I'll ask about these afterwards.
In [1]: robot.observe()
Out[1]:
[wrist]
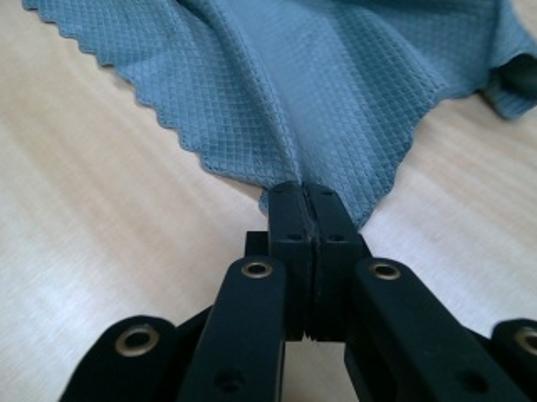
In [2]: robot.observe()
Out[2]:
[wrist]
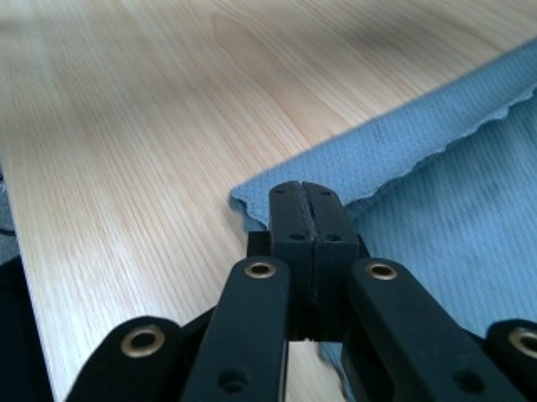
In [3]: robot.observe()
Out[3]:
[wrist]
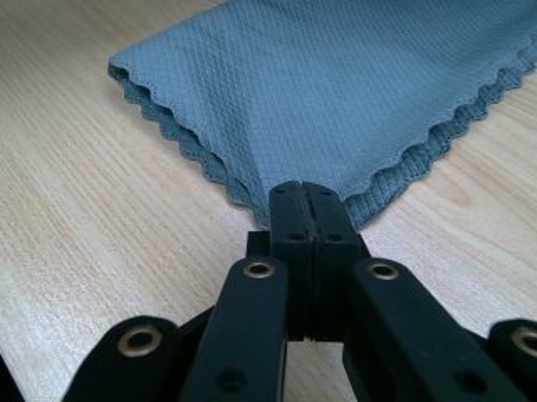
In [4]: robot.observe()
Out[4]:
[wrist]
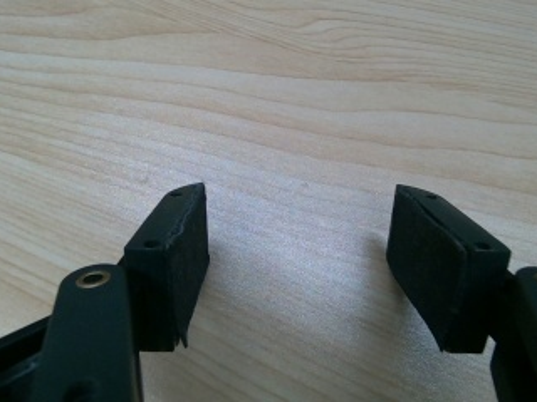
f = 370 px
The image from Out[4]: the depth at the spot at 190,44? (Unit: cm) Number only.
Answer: 15
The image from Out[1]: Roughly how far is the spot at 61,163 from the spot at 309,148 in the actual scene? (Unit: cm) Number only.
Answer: 8
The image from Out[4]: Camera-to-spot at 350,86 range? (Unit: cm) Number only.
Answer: 14
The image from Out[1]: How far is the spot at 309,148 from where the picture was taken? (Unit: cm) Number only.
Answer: 12
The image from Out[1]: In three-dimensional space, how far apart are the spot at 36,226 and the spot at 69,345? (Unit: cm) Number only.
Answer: 4
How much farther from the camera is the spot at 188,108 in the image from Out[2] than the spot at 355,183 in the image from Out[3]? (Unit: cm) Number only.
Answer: 7
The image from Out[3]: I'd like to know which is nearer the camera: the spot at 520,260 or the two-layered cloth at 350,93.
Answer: spot at 520,260
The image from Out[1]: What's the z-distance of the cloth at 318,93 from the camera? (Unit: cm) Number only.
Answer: 13
